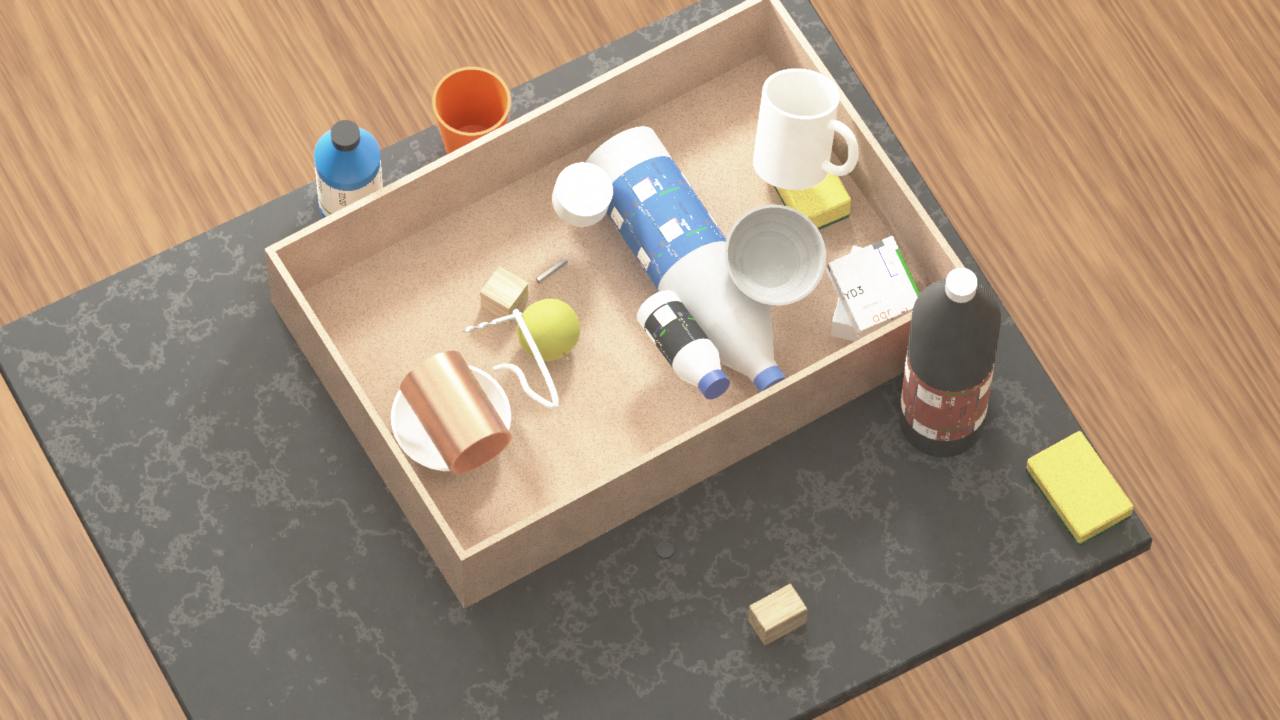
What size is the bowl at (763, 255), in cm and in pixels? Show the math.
True size ≈ 10.2 cm
Opposite edges: (725, 255), (825, 255)
Size in pixels = 825 - 725 = 100 px
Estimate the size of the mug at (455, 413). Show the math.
True size ≈ 12.3 cm
Opposite edges: (424, 362), (486, 462)
Size in pixels = √((486 - 424)² + (462 - 362)²) = 118 px
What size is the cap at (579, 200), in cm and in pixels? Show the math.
True size ≈ 6.6 cm
Opposite edges: (572, 224), (592, 164)
Size in pixels = √((592 - 572)² + (224 - 164)²) = 63 px
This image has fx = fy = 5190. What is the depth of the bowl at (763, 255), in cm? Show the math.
Distance from the camera = focal length × true size / size in pixels = 5190 × 10.2 / 100 = 529.4 cm
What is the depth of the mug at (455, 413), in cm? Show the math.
Distance from the camera = focal length × true size / size in pixels = 5190 × 12.3 / 118 = 541.0 cm
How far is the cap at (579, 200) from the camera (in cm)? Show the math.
Distance from the camera = focal length × true size / size in pixels = 5190 × 6.6 / 63 = 543.7 cm
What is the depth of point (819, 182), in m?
5.312
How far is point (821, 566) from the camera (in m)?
5.233
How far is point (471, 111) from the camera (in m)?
5.426
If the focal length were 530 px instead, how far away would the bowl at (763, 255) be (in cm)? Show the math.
Distance from the camera = focal length × true size / size in pixels = 530 × 10.2 / 100 = 54.1 cm
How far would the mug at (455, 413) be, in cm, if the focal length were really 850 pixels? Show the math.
Distance from the camera = focal length × true size / size in pixels = 850 × 12.3 / 118 = 88.6 cm
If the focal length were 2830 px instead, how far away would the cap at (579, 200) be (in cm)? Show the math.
Distance from the camera = focal length × true size / size in pixels = 2830 × 6.6 / 63 = 296.5 cm
